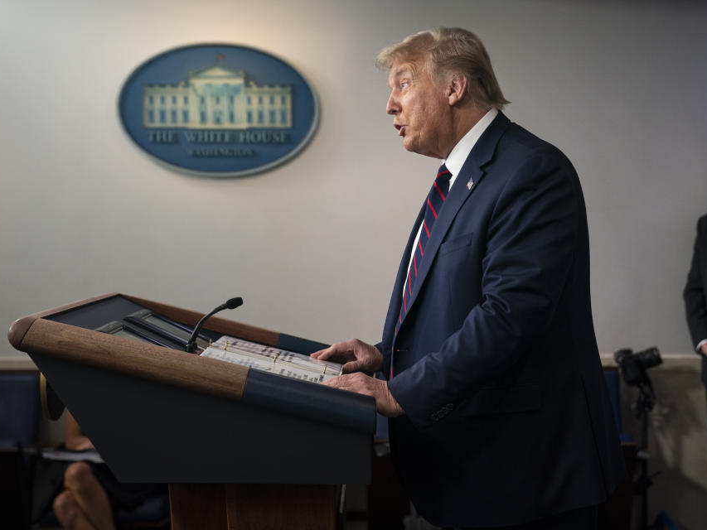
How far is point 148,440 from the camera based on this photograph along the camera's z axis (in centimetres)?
102

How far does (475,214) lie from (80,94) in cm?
254

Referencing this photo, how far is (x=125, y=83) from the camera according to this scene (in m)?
3.05

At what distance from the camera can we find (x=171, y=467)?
3.37ft

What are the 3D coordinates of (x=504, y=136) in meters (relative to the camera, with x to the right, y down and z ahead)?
(0.34, -0.29, 1.37)

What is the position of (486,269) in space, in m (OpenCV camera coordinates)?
(0.26, 0.01, 1.22)

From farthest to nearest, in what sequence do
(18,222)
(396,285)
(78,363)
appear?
(18,222), (396,285), (78,363)

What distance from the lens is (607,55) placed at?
321 cm

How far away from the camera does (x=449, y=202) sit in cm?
135

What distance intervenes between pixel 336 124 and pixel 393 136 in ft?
0.97

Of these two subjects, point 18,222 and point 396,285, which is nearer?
point 396,285

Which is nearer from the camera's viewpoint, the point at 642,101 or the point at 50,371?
the point at 50,371

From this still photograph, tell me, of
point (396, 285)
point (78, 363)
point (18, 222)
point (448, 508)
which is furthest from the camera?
point (18, 222)

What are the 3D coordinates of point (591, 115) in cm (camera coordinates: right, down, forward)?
(124, -78, 322)

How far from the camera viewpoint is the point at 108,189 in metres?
3.09

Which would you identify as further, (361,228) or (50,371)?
(361,228)

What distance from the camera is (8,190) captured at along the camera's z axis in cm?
307

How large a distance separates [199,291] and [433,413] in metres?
2.21

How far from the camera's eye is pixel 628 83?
323cm

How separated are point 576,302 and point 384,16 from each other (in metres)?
2.29

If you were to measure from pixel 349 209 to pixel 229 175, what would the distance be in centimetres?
63

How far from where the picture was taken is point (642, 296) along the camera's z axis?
3.27 metres

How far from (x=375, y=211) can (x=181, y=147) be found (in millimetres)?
1032
